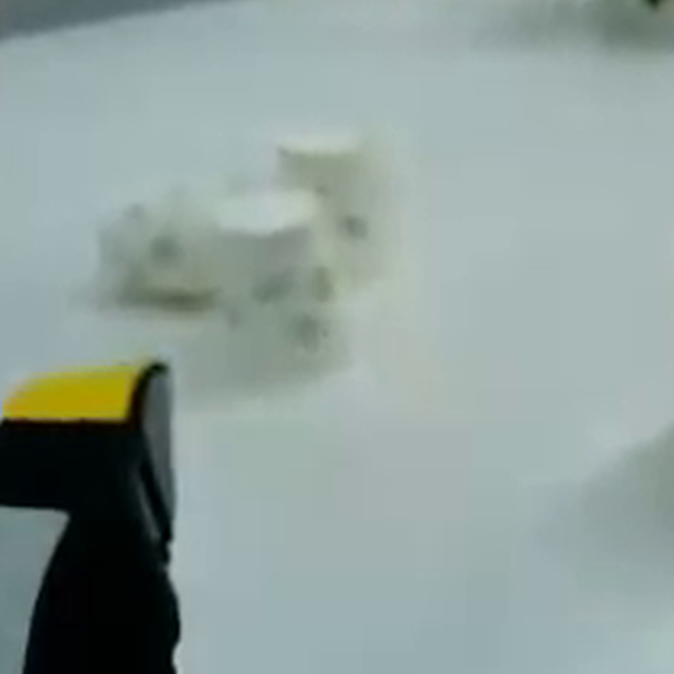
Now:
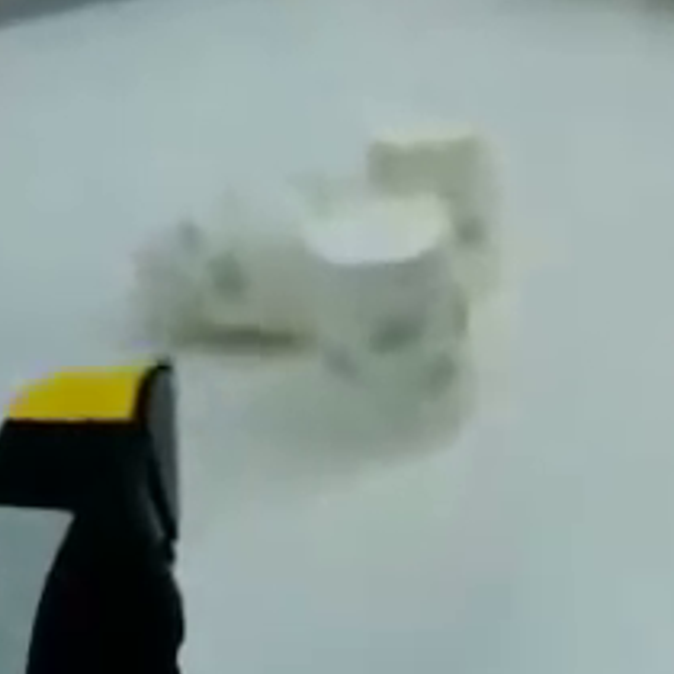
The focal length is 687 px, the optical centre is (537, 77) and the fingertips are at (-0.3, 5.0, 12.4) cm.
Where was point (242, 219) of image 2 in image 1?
[182, 205]
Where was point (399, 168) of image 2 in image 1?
[304, 169]
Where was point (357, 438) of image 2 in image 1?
[247, 377]
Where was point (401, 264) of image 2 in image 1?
[270, 236]
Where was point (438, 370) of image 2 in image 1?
[305, 327]
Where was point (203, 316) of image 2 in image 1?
[145, 281]
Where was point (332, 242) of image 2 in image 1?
[224, 216]
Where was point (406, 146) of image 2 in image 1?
[308, 151]
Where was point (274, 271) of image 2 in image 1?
[197, 244]
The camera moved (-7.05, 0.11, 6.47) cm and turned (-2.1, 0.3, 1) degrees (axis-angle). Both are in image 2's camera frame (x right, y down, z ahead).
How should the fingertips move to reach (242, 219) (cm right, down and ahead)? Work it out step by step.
Match in image 1: (182, 205)
Lens distortion: too large to triangulate
Depth ≈ 26.5 cm
Right of the camera ≈ -12.4 cm
Down from the camera ≈ 6.0 cm
From the fingertips = (right, down, depth) − fingertips = (-12.4, 6.0, 26.5) − (-0.3, 5.0, 12.4) = (-12.1, 1.0, 14.1) cm
If I closed now, would that point be between the fingertips? no
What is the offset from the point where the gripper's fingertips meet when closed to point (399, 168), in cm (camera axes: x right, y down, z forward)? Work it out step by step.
Match in image 1: (304, 169)
Lens distortion: too large to triangulate
Depth ≈ 28.0 cm
Right of the camera = (x − centre x) × depth ÷ focal length = (399 − 537) × 28.0 ÷ 687 = -5.6 cm
Down from the camera = (y − centre y) × depth ÷ focal length = (168 − 77) × 28.0 ÷ 687 = 3.7 cm
From the fingertips = (right, down, depth) − fingertips = (-5.6, 3.7, 28.0) − (-0.3, 5.0, 12.4) = (-5.3, -1.3, 15.6) cm
If I closed now, would that point be between the fingertips? no
